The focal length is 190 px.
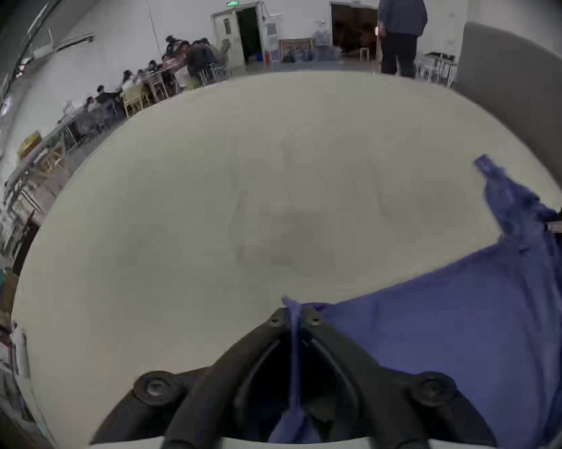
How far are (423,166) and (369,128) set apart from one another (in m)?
0.131

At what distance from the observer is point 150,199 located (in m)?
0.279

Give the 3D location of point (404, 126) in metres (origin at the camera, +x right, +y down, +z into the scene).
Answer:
(0.265, -0.214, 0.326)

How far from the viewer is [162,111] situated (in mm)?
641

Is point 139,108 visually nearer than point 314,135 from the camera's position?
No

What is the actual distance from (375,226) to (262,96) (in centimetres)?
51.5

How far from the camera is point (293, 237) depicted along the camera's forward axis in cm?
22.0

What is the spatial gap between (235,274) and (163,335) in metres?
0.113

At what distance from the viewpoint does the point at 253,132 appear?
348 mm

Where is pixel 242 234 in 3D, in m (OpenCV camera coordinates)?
(-0.047, 0.012, 0.230)

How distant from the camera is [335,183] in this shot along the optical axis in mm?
247

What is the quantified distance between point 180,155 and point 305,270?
328 millimetres

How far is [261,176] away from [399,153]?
23.4 centimetres

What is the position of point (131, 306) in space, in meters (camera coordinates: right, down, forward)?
(-0.193, 0.105, 0.186)

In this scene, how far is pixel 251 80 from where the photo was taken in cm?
70.1

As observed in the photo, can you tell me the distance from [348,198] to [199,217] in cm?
19.8

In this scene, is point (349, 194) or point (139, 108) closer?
point (349, 194)

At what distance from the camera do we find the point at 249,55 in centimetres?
477.1

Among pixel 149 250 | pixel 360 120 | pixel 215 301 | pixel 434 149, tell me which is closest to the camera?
pixel 215 301

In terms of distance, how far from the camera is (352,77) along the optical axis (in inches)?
24.78

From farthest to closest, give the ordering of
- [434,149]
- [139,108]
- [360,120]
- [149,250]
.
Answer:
[139,108] → [360,120] → [434,149] → [149,250]

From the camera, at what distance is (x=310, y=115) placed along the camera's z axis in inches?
14.54

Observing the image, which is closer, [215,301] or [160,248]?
[215,301]
